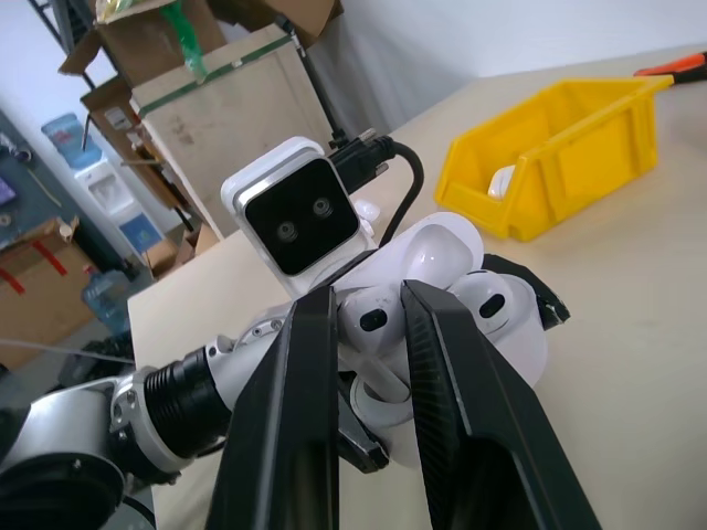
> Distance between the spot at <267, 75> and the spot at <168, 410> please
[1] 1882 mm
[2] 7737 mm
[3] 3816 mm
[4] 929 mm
[4] 929 mm
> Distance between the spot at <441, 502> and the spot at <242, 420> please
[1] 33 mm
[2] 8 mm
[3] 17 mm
[1] 33 mm
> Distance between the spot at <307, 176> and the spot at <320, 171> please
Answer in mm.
6 mm
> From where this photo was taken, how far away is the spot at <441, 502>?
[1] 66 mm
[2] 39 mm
[1] 66 mm
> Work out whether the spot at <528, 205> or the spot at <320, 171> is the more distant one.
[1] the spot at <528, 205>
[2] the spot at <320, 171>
[1] the spot at <528, 205>
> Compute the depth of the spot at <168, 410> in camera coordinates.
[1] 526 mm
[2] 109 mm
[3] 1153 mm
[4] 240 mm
[4] 240 mm
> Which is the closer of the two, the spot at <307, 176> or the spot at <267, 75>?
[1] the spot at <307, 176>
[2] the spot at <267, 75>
[1] the spot at <307, 176>
